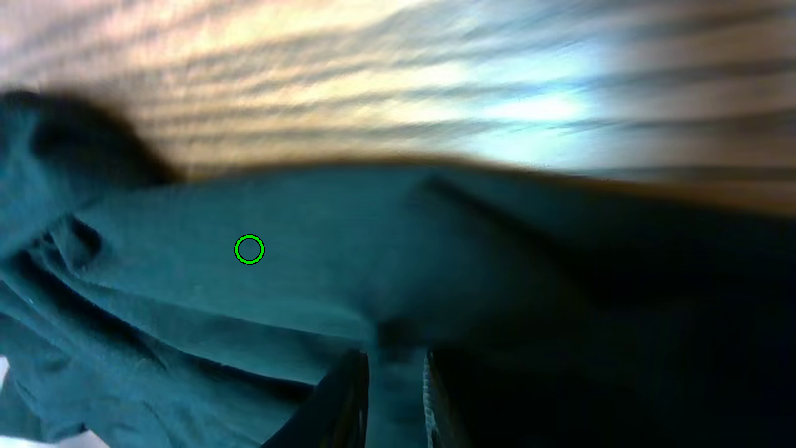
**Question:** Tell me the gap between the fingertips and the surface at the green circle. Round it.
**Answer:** ~2 inches

